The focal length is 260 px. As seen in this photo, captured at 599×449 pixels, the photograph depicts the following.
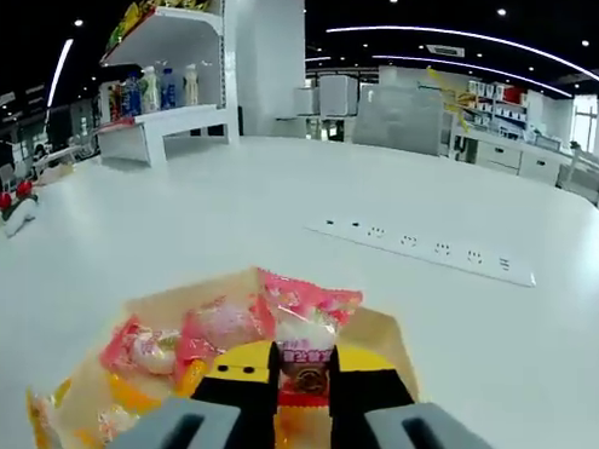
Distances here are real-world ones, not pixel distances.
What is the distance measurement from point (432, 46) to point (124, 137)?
6003mm

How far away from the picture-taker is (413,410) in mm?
50

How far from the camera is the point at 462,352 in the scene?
145mm

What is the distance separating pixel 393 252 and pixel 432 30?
517.9 centimetres

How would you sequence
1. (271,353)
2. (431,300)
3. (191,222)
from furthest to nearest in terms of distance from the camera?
(191,222)
(431,300)
(271,353)

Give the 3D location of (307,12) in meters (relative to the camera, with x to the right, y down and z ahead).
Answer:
(0.139, -3.814, 3.434)

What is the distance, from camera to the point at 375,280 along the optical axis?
9.06 inches

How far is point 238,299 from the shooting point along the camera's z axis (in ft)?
0.571

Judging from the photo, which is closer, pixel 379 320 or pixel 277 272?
pixel 379 320

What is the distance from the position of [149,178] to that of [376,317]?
2.112 feet

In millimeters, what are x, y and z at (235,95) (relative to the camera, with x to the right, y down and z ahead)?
(-249, -498, 874)

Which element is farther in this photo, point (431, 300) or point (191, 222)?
point (191, 222)

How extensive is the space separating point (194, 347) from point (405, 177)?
1.698ft

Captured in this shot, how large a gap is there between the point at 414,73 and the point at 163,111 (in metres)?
5.872

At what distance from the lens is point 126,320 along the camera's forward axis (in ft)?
0.468

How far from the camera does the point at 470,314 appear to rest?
0.177 m

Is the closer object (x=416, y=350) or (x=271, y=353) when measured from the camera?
(x=271, y=353)

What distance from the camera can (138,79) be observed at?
0.760 m

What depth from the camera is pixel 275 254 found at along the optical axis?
0.899 ft

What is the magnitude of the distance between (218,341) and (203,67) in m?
1.015

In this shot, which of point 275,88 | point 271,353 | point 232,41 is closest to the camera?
point 271,353

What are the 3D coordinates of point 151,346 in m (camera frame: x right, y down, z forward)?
(-0.092, 0.076, 0.126)

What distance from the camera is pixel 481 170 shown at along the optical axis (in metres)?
0.614
